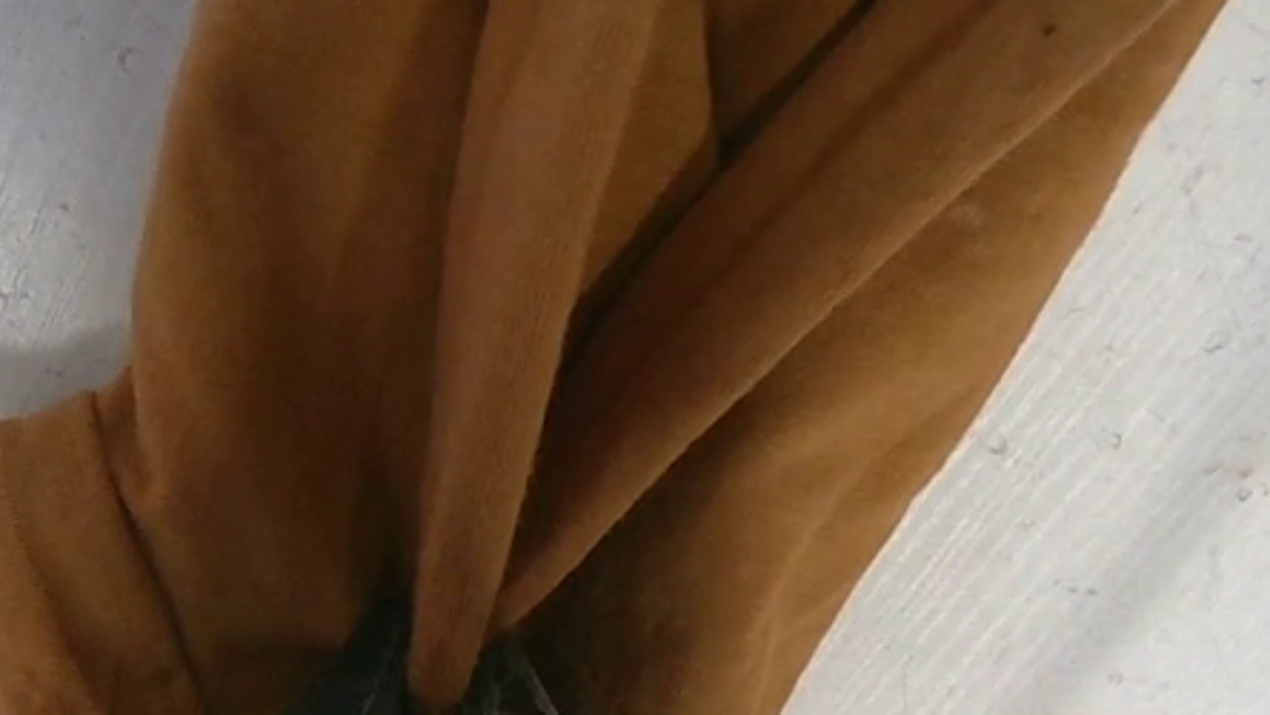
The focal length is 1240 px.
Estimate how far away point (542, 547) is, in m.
0.125
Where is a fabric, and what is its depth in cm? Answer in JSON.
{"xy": [679, 78], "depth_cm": 11.0}
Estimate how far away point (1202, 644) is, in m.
0.185
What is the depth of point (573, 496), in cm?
12.3
